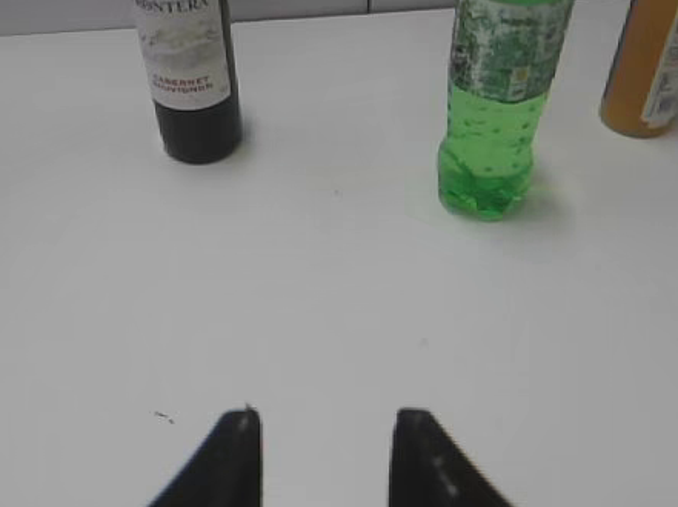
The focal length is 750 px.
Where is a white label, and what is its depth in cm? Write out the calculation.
Location: (180, 23)
Endpoints: (141, 50), (223, 39)
Apparent size = √((223 - 141)² + (50 - 39)²) = 83 px
Physical size ≈ 5.6 cm
Depth = focal length · physical size / apparent size = 750 · 5.6 / 83 = 50.6 cm
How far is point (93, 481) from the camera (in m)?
0.380
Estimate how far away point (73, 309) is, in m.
0.459
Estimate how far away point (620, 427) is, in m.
0.398
